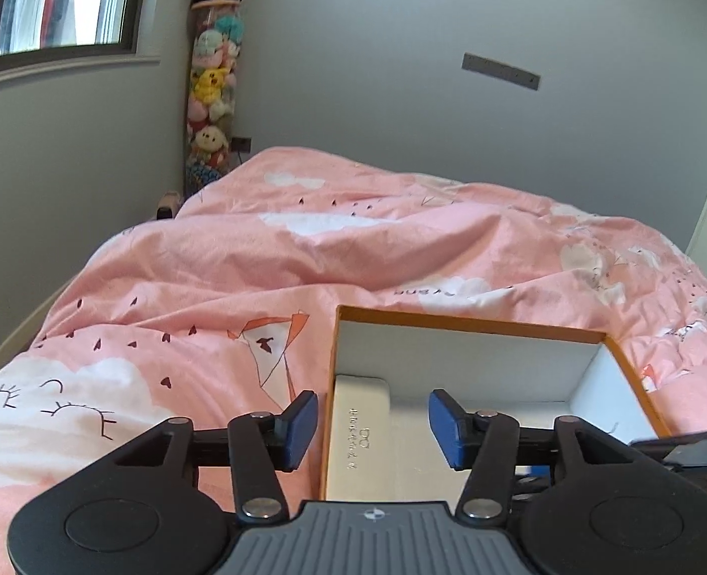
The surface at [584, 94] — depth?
5.1 ft.
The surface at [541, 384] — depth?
1.2 ft.
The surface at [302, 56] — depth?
5.6 ft.
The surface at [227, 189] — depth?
2.5 ft.
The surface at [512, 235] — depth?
1.9 ft.
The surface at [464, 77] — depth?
5.4 ft.
